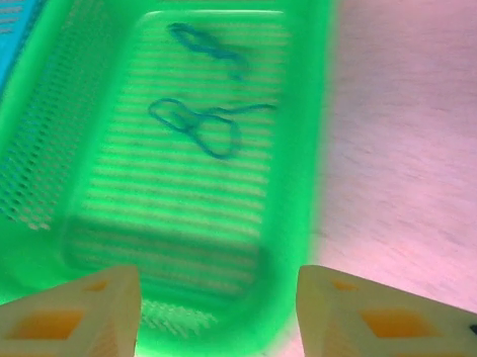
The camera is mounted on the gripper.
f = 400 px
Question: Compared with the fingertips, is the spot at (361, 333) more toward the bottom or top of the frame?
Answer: bottom

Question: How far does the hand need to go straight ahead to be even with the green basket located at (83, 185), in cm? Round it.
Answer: 25

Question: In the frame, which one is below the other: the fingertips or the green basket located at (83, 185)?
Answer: the fingertips

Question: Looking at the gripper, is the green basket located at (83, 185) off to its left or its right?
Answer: left

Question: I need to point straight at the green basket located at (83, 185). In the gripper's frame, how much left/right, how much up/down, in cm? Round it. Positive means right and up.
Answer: (-13, -14)

